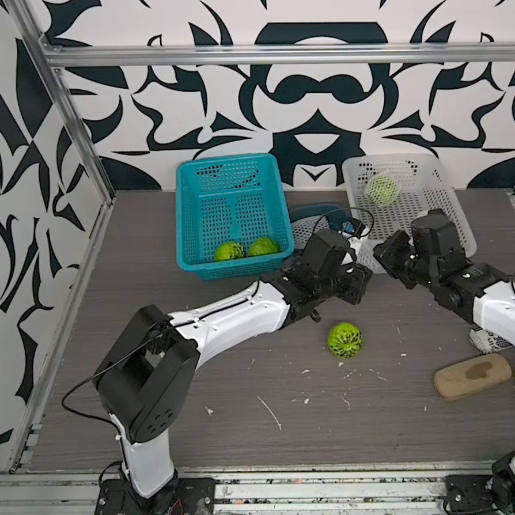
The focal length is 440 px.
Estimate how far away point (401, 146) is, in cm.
117.5
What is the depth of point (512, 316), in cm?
55.4
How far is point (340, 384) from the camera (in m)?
0.894
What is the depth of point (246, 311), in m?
0.568
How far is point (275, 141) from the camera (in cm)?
115.0
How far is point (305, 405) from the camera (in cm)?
86.6
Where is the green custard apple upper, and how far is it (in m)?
(344, 341), 0.880 m
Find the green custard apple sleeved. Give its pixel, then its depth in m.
(382, 190), 1.131 m
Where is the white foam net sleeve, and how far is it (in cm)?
(382, 189), 112.8 cm
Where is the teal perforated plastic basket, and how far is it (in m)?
(220, 200), 1.201 m
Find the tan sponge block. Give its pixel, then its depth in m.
(452, 380), 0.861 m
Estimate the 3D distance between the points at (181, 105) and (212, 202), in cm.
26.8
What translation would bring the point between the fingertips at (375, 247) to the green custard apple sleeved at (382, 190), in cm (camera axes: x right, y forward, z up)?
6.4, 26.4, 14.1
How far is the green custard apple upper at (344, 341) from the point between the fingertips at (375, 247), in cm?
19.8
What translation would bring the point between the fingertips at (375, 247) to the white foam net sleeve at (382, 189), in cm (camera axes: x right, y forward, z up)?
6.3, 26.1, 14.5
